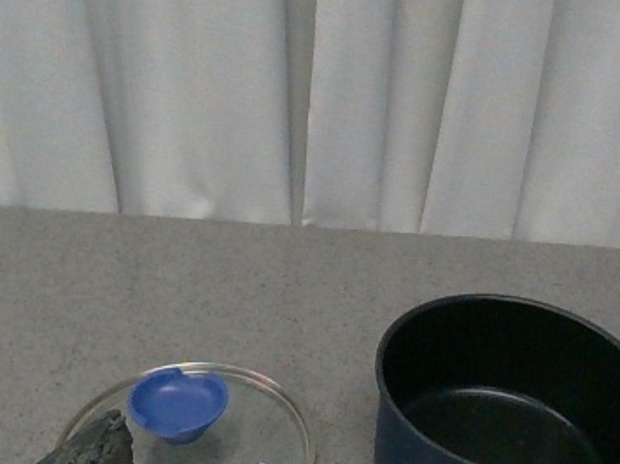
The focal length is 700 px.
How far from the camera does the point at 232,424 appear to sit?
0.480 metres

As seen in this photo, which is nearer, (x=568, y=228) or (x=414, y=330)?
(x=414, y=330)

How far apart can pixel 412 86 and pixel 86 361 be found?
387 mm

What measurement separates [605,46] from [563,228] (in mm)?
188

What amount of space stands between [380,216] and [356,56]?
17.3 cm

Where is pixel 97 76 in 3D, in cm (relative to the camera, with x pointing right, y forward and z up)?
(-20.3, 70.3, 14.8)

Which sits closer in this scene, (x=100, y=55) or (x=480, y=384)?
(x=480, y=384)

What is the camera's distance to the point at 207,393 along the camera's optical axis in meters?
0.437

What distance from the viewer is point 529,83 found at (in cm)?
65.4

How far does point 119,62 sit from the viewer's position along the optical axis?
27.55 inches

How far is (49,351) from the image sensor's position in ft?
1.810

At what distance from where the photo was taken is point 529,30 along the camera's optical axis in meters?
0.630

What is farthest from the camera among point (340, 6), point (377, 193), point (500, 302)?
point (377, 193)

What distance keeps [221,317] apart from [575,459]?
1.003ft

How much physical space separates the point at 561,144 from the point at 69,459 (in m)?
0.681

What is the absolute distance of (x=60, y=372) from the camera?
53.0 centimetres

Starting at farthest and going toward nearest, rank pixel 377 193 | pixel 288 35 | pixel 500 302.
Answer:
pixel 377 193 > pixel 288 35 > pixel 500 302

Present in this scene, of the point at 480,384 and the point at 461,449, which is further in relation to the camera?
the point at 480,384

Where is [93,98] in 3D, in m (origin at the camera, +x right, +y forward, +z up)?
(-0.210, 0.712, 0.128)

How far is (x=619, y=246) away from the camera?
0.739 metres

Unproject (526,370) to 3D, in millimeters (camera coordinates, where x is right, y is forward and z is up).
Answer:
(157, 491, -100)

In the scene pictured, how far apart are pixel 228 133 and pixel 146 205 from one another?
13.1cm

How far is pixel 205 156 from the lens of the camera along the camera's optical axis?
72.9 cm
